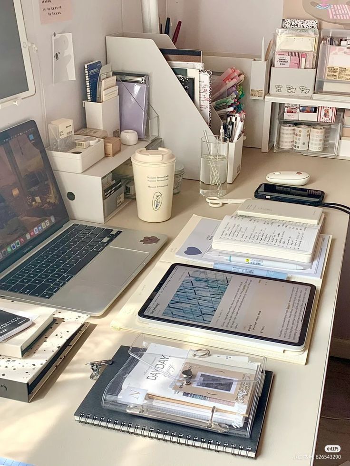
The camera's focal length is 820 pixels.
Depth-wise, the handwritten schedule page or the open planner notebook @ column 204, row 338: which comes first?

the open planner notebook

What would the tablet measure tip to tip? A rough figure will do. Don't use digits.

two hundred forty-two millimetres

how long is the spiral-bound notebook @ column 165, row 427 actually, not in the image
A rough figure will do. Don't use digits.

two hundred twenty-eight millimetres

Check which of the clear acrylic organizer @ column 189, row 385 and the tablet is farther from the camera.

the tablet

camera to the spiral-bound notebook @ column 165, row 427 distance pls
A rough figure will do. Don't use digits.

one thousand thirty-three millimetres

How much does the clear acrylic organizer @ column 189, row 385 measure along its longest side? A rough figure will do. Don't use digits.

one hundred eighty-nine millimetres

